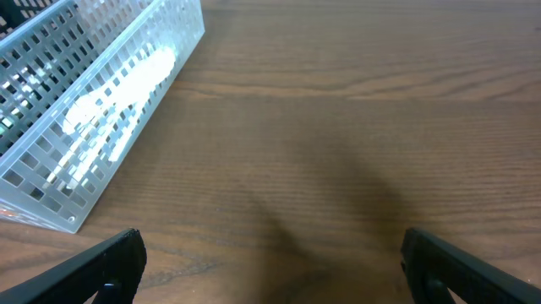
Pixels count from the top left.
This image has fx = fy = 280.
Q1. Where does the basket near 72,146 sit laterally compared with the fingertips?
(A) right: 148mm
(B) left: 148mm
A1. B

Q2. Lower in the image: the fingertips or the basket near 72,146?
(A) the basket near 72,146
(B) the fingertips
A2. B

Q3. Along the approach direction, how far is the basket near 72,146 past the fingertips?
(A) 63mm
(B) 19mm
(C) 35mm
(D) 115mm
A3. D

